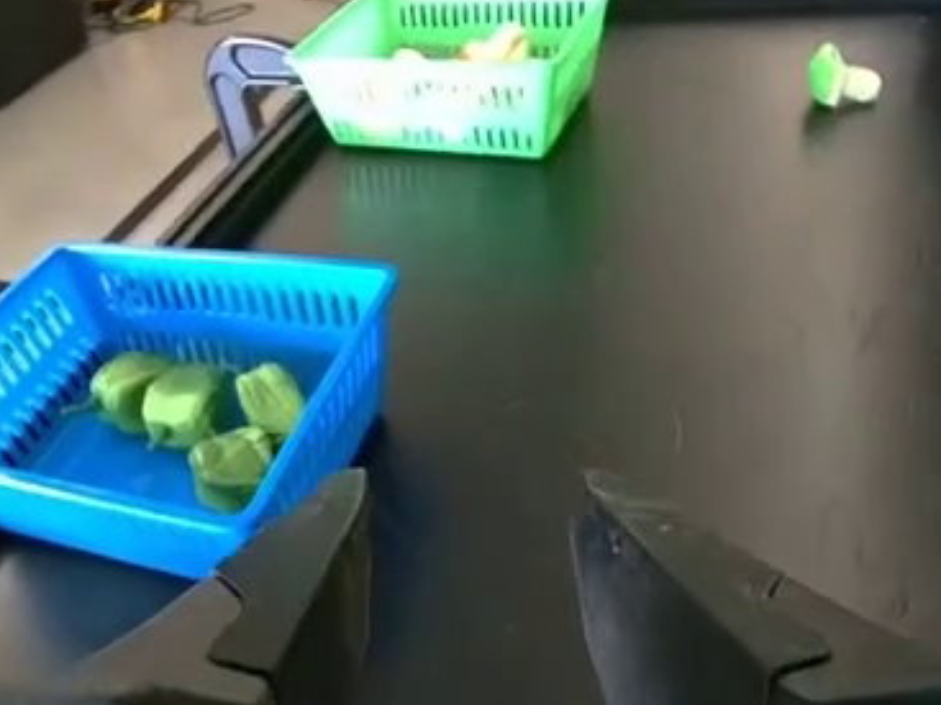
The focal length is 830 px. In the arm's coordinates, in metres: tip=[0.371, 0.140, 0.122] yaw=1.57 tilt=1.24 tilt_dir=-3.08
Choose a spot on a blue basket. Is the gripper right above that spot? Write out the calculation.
Blue basket: pixel (16, 475)
Going straight down, the gripper lands: below the image
Error right in the image ≈ -0.137 m
Error up in the image ≈ 0.092 m
Image right, in the arm's axes = (cos(yaw), sin(yaw)) = (cos(1.57), sin(1.57)) = (0.001, 1.000)
Image up, in the arm's axes = (-sin(yaw), cos(yaw)) = (-1.000, 0.001)
Move = error right * image right + error up * image up = -0.137 * (0.001, 1.000) + 0.092 * (-1.000, 0.001) = (-0.092, -0.137) m
Goal = tip + move = (0.371, 0.140) + (-0.092, -0.137) = (0.279, 0.003) m
Distance to move = sqrt((-0.092)^2 + (-0.137)^2) = 0.165 m
Lined up (within 0.02 m)? 0.165 >= 0.02, so no
